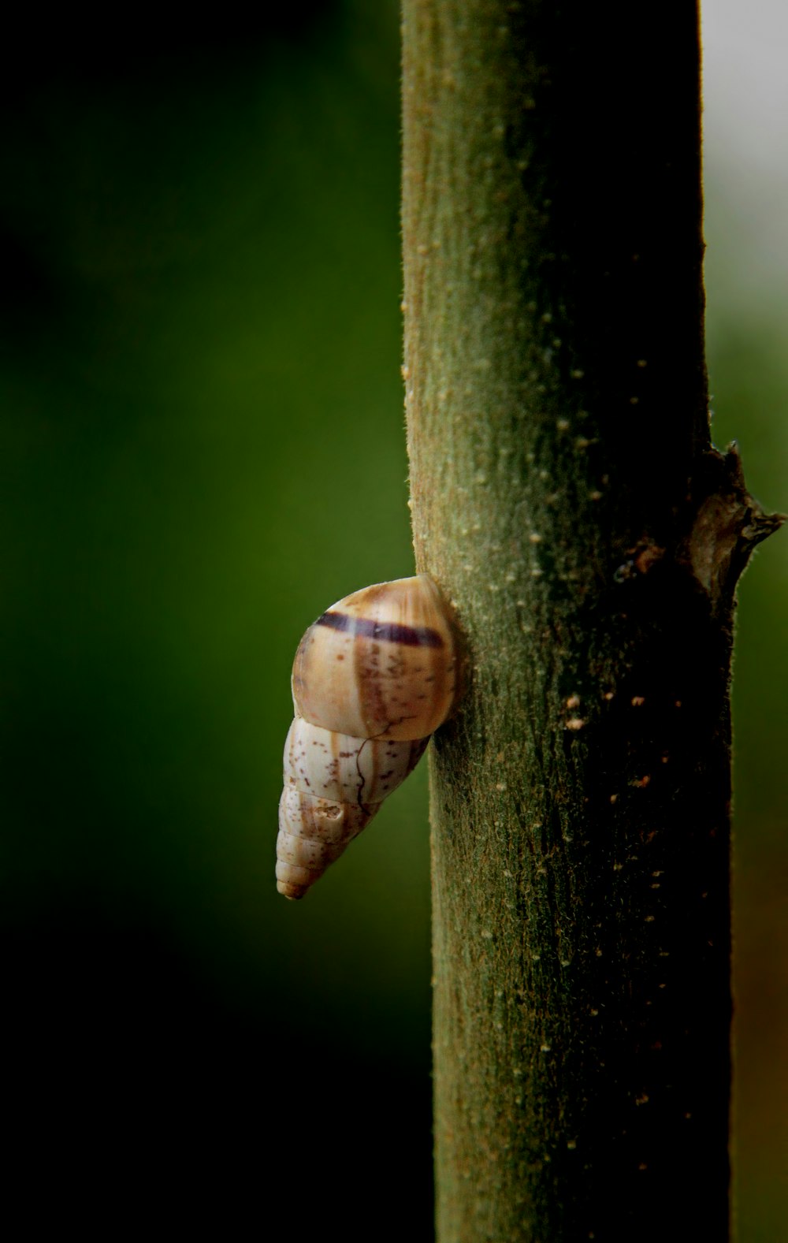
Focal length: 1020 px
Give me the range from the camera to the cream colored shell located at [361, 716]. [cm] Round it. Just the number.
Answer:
7
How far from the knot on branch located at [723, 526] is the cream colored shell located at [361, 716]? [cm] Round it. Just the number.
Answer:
3
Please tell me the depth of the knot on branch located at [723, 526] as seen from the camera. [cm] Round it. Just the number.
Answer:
6
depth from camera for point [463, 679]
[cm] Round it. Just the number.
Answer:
6
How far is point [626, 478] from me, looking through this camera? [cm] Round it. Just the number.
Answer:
6
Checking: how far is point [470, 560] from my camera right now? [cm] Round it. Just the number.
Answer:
6
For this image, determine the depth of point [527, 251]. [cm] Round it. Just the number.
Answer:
5
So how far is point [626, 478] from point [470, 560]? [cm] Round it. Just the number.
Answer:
1
